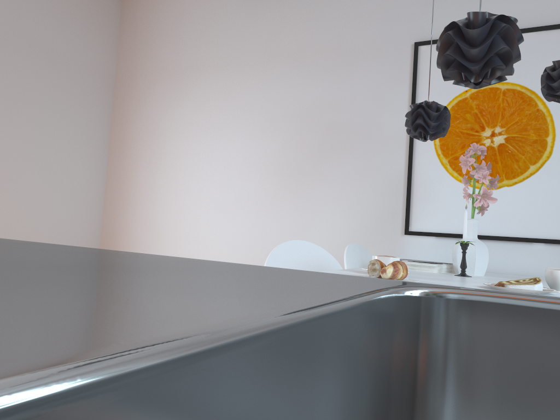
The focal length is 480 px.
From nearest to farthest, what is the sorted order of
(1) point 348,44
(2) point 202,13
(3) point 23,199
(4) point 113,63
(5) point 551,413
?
(5) point 551,413
(1) point 348,44
(3) point 23,199
(2) point 202,13
(4) point 113,63

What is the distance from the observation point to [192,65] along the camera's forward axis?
3.40 meters

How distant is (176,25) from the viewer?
3500 millimetres

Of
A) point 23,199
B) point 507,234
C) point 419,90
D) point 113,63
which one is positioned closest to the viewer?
point 507,234

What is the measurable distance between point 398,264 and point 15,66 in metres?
2.73

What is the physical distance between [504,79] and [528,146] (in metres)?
0.63

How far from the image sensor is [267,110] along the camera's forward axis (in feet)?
10.1

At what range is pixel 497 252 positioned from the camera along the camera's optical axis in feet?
7.80

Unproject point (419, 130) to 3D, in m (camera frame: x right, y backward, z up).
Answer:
(0.60, -1.89, 0.29)

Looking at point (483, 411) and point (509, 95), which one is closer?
point (483, 411)

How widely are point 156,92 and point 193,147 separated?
0.57 m

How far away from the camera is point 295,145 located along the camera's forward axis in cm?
296

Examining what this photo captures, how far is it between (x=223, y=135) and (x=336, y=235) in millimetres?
1034

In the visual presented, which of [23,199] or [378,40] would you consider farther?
[23,199]

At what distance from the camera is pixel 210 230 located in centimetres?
320

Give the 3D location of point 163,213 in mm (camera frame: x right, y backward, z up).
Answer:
(-714, -3404, -59)

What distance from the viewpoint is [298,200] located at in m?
2.92

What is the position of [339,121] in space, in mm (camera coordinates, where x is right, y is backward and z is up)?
(435, -2832, 485)

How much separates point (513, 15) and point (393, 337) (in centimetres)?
273

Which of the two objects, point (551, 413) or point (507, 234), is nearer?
point (551, 413)

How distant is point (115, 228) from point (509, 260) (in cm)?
263

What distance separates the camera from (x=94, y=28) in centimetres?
357

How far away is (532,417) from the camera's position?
202mm
